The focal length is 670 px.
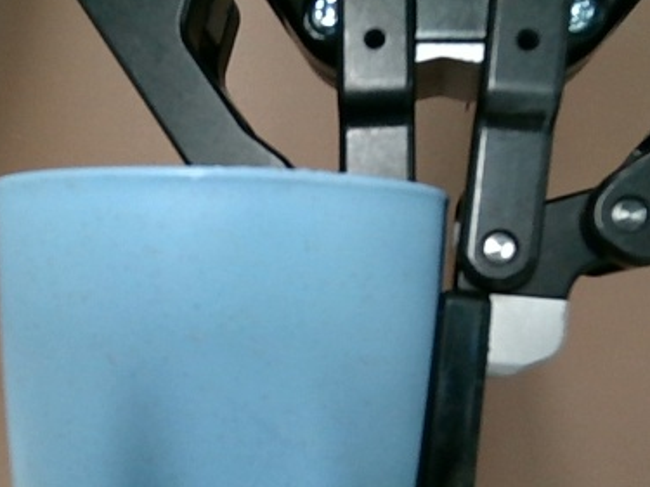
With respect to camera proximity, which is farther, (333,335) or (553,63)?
(553,63)

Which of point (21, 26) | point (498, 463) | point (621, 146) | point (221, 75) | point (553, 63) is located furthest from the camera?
point (21, 26)

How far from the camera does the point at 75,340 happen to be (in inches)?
3.21

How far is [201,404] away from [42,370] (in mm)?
23

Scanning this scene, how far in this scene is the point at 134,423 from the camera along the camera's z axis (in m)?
0.08

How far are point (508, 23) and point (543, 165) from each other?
24 mm

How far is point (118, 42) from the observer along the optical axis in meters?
0.13

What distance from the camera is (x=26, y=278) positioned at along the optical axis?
0.276 feet

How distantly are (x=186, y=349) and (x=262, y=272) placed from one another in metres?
0.01

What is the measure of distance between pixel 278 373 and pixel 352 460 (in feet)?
0.06

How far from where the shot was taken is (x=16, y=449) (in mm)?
93

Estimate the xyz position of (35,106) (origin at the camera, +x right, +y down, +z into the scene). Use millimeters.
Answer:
(-277, -131, 635)

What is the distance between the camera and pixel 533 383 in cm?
53.0

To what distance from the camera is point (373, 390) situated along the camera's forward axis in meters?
0.09

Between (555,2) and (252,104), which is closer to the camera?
(555,2)

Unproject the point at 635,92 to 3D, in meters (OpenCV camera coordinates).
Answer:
(0.294, -0.142, 0.675)

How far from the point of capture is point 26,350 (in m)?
0.09

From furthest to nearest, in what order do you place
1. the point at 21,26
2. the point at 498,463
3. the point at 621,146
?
the point at 21,26 > the point at 621,146 > the point at 498,463

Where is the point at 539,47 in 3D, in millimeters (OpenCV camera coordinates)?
(34, -31, 113)

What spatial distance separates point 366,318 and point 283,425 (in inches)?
0.69

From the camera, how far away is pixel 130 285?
7.8 cm

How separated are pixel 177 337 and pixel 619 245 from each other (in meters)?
0.08
